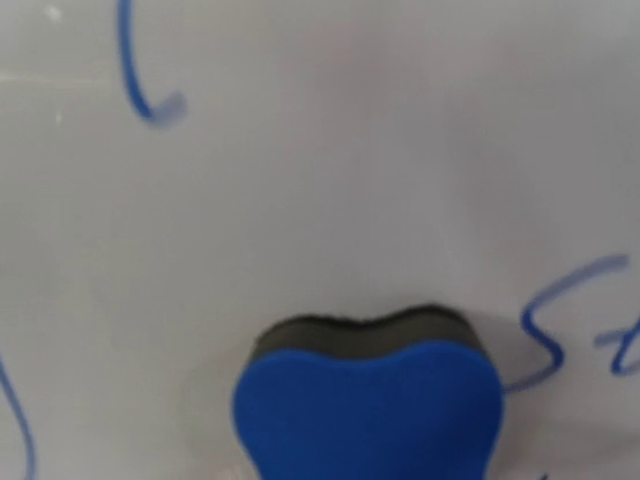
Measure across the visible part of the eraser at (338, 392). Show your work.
Actual size ~ 4.1 cm
Edge pixels: (235, 392), (503, 392)
Size in the image = 503 - 235 = 268 px
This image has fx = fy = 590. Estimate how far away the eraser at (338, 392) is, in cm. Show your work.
Depth = focal length * actual size / size in the image = 590 * 4.1 / 268 = 9.0 cm
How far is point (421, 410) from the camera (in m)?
0.088
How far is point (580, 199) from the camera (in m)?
0.097
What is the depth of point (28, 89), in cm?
8.2
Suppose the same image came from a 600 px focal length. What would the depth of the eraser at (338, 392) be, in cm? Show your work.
Depth = focal length * actual size / size in the image = 600 * 4.1 / 268 = 9.2 cm
